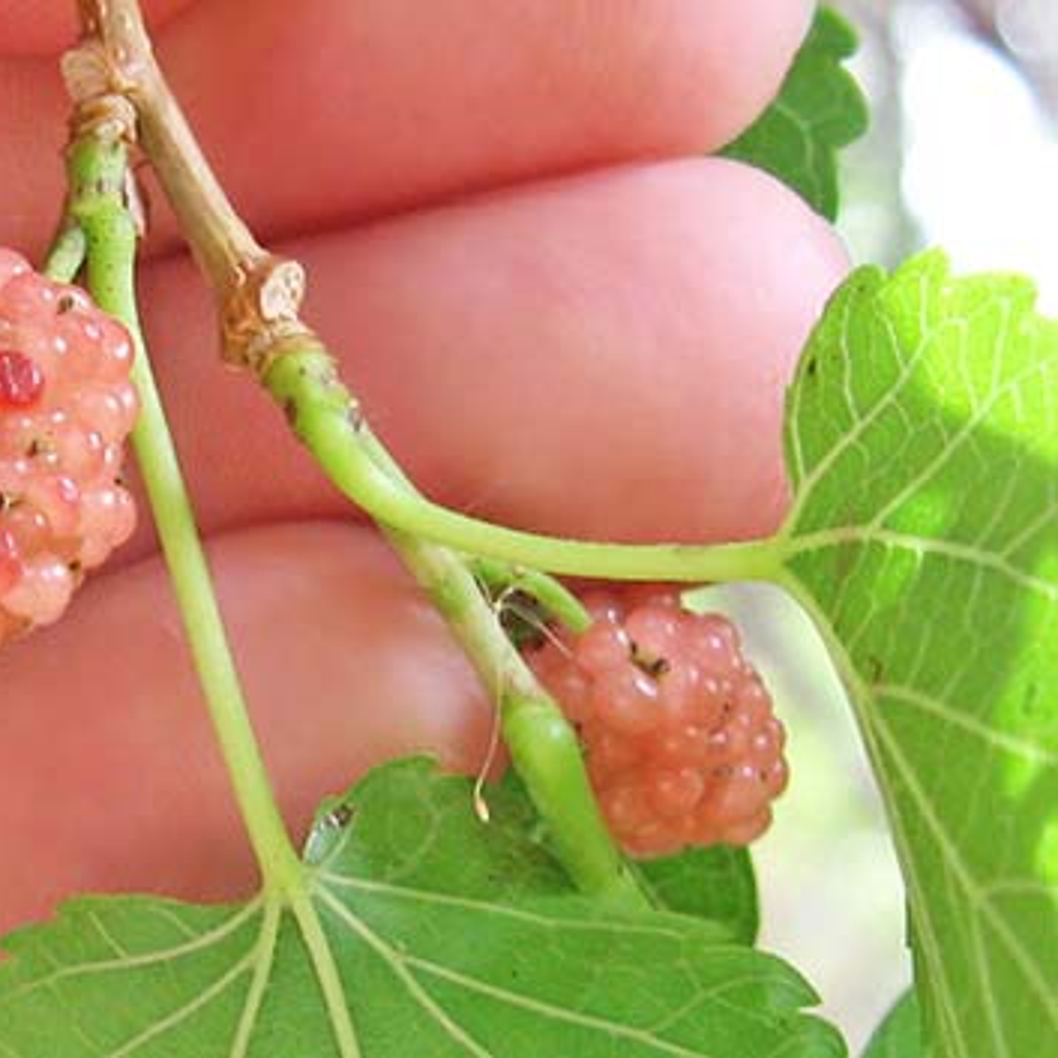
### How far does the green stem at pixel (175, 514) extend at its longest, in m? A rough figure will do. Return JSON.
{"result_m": 0.04}

